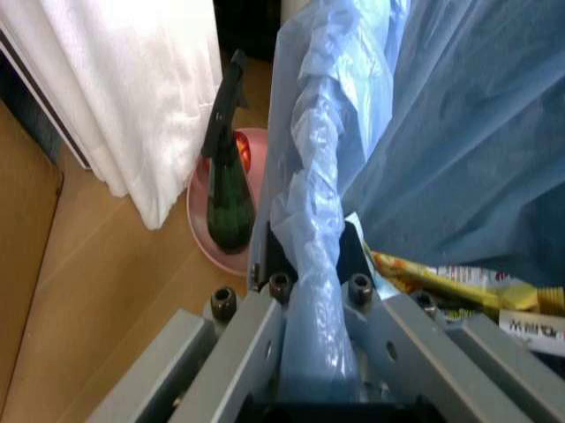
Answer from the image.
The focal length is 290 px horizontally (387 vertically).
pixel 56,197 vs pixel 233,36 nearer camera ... Pixel 56,197.
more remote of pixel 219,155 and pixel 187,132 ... Pixel 187,132.
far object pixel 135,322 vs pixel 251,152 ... Pixel 251,152.
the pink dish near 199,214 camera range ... 464 mm.
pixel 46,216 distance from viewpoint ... 438 mm.
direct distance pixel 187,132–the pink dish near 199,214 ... 99 mm.
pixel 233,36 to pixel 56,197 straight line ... 395 mm.
